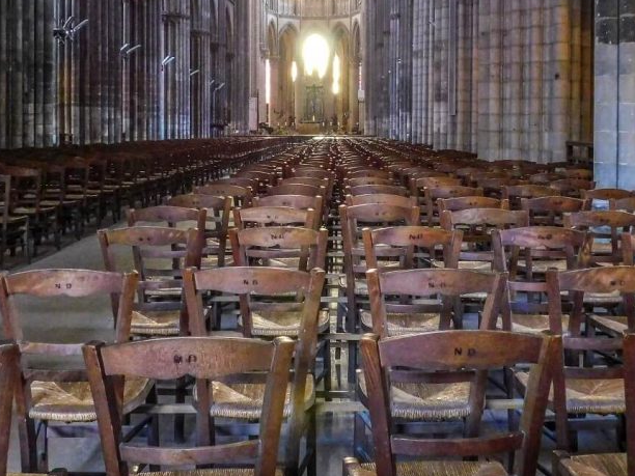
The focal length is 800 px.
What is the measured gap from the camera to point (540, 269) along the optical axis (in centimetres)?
572

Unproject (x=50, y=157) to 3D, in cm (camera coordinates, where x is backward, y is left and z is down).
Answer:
(-1424, 479, -145)

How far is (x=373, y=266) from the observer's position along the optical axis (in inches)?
158

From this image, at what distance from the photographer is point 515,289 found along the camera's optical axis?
12.9 ft

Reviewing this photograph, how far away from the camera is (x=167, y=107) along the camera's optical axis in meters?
36.3

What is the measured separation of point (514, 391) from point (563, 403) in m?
1.15

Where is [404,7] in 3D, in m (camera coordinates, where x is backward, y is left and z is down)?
(-36.69, -4.03, -10.73)

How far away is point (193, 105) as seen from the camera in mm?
42726

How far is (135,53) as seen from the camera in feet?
105

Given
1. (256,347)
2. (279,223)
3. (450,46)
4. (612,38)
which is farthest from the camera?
(450,46)

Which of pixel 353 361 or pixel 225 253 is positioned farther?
pixel 225 253

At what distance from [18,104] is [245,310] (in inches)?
717

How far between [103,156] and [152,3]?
65.7 ft

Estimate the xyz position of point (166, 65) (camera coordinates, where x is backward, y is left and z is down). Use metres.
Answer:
(-36.41, 6.96, -7.94)

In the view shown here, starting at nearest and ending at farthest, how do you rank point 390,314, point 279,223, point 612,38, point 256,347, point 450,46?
point 256,347 < point 390,314 < point 279,223 < point 612,38 < point 450,46

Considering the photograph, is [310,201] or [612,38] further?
[612,38]

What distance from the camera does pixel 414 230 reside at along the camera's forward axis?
430 centimetres

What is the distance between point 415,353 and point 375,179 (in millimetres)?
6485

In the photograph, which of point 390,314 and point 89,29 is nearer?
point 390,314

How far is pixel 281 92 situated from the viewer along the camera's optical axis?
77.0 m

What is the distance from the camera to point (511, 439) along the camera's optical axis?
232cm

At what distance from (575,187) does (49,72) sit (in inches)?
628

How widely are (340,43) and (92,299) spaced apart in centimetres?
7288
